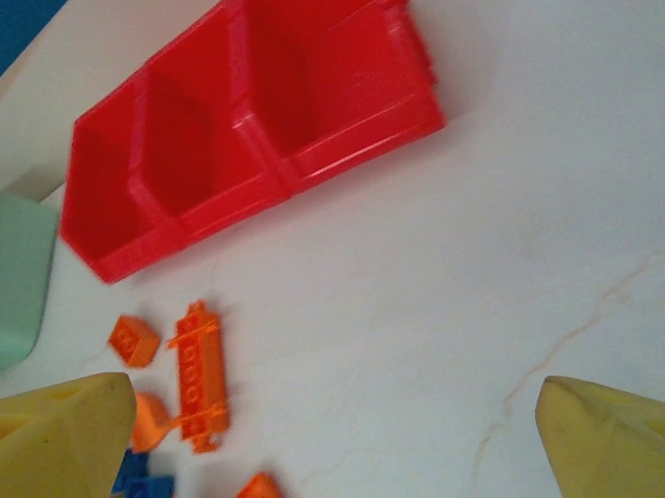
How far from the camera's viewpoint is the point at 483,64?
0.278m

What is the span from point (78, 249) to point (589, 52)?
0.443m

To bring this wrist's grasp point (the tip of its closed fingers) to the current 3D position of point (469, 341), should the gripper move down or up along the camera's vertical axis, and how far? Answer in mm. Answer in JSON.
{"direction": "down", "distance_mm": 20}

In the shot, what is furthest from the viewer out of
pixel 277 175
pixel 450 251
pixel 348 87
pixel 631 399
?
pixel 348 87

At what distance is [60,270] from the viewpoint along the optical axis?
1.763ft

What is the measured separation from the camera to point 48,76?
0.469m

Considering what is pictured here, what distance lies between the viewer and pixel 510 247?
0.775 feet

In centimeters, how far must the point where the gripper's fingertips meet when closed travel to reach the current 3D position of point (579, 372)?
16.6

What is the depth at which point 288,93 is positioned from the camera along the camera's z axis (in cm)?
32.6

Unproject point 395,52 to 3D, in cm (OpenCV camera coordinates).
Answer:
(3.7, -11.4, 23.4)

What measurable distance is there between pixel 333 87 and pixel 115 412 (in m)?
0.314

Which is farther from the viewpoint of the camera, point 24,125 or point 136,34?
point 24,125

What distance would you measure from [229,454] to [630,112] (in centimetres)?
34.4

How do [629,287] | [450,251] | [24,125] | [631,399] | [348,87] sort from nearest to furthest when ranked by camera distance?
[631,399] < [629,287] < [450,251] < [348,87] < [24,125]

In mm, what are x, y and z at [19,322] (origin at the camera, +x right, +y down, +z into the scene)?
(-388, 91, 504)

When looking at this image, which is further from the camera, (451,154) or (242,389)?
(242,389)

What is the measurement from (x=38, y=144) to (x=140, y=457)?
45.5cm

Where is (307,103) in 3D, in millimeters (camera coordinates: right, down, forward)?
(-20, -125, 348)

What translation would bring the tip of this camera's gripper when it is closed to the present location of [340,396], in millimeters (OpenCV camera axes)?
(5, 64, 176)

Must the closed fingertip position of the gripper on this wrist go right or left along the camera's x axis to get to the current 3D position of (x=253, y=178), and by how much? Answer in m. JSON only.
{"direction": "left", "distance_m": 0.060}

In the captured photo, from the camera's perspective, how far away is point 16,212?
54.1cm

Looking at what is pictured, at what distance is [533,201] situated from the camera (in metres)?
0.236

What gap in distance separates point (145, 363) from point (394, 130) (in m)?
0.305

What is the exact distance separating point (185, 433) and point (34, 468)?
0.272 m

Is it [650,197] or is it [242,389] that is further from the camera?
[242,389]

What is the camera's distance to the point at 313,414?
0.277 metres

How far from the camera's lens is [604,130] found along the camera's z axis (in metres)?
0.225
